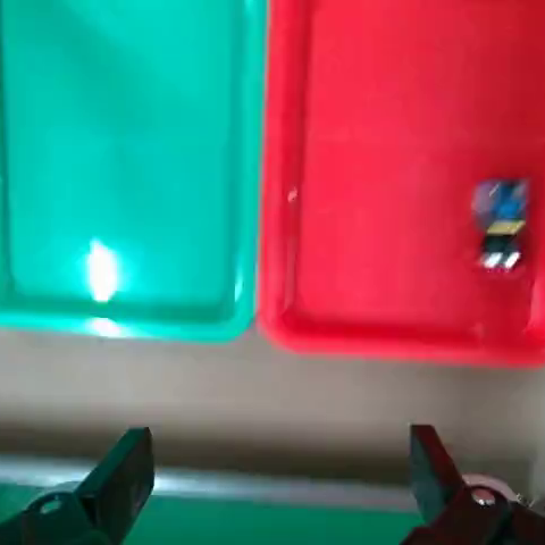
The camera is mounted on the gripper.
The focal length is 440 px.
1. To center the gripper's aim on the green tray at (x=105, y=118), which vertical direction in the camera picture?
Up
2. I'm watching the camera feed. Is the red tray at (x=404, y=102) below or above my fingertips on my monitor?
Above
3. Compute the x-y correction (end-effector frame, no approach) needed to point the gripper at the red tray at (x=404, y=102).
Right by 8.7 cm, then up by 17.2 cm
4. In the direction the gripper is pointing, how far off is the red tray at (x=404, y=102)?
Approx. 23.1 cm
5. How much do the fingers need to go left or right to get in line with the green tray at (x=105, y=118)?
Left by 17.0 cm
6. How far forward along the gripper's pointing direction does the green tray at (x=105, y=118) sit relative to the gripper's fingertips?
Approx. 24.5 cm
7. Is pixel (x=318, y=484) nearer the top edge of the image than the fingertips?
No
